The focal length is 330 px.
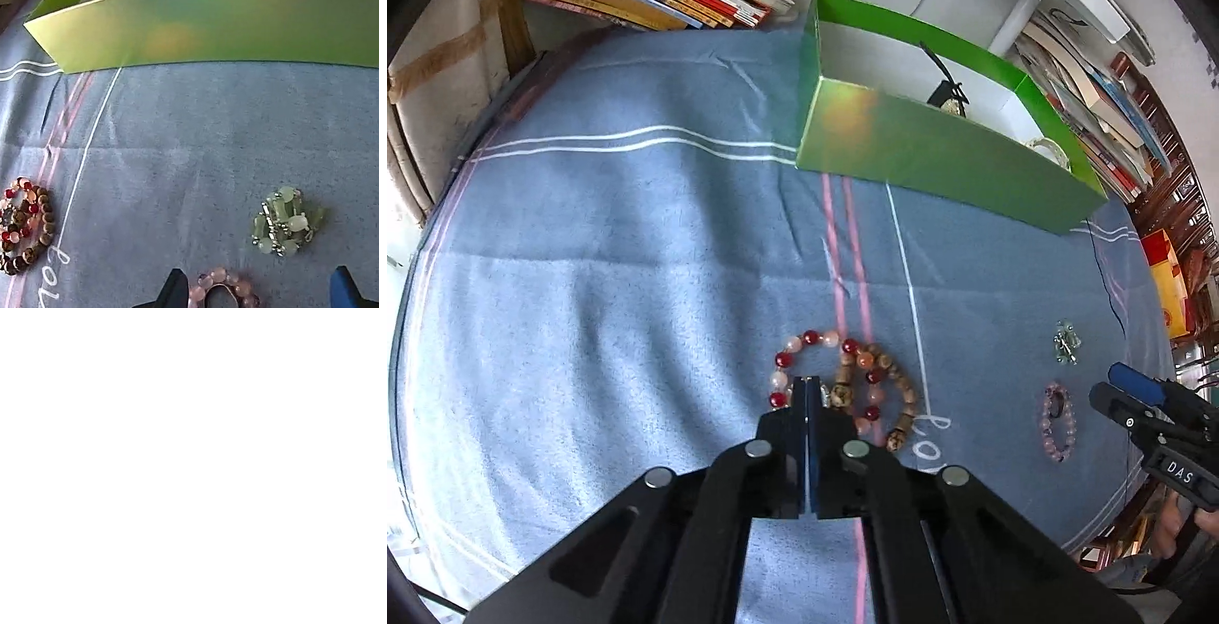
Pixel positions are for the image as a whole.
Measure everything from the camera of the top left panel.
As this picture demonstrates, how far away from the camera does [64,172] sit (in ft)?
0.784

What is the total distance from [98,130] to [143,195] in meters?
0.075

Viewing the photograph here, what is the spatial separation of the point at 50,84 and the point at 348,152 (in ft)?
0.914

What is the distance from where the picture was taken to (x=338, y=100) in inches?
7.31

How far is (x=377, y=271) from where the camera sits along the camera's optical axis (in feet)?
0.431

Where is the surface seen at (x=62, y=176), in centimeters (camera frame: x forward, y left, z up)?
(23.8, 9.8, -1.4)

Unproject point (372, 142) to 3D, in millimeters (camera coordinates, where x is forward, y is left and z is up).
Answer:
(165, -102, 9)

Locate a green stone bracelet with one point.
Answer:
[286, 228]

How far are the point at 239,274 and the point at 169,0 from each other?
6.54 inches

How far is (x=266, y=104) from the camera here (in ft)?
0.664

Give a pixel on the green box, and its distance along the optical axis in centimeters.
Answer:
(223,21), 19.7 centimeters

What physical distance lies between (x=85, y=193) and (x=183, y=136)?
3.12 inches

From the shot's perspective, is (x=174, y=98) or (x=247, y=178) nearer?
(x=247, y=178)

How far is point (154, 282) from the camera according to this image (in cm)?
17.2

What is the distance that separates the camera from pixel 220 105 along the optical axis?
0.704ft

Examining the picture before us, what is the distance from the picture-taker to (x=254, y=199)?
0.572ft

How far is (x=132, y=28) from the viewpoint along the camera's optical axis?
0.223 m

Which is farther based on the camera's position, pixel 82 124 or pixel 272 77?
pixel 82 124

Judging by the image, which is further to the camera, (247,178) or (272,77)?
(272,77)
